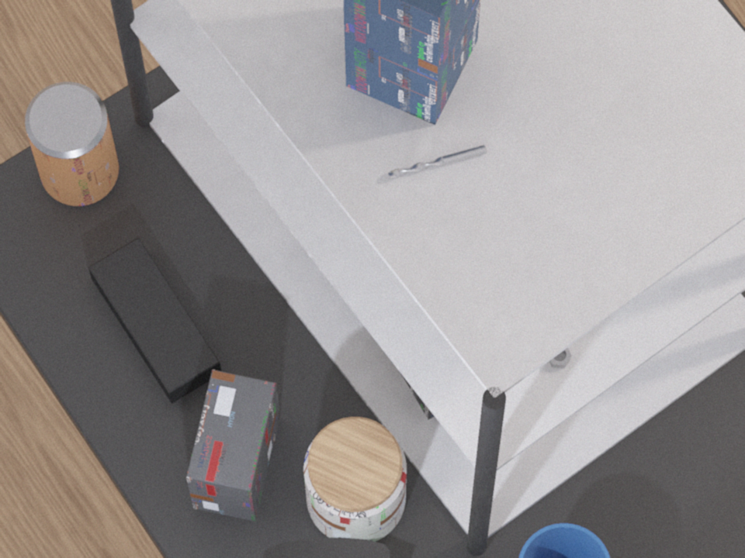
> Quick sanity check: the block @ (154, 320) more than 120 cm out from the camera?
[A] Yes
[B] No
A
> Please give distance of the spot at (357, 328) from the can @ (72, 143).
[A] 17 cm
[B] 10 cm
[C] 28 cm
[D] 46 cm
C
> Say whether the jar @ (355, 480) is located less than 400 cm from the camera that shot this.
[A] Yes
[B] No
A
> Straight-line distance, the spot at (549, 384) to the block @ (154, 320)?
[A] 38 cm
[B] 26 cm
A
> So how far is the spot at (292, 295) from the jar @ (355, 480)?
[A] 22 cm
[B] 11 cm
A
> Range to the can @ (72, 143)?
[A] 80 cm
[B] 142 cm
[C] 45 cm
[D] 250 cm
D
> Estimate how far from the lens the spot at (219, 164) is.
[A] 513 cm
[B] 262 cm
B
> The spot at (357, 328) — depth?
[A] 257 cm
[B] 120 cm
A
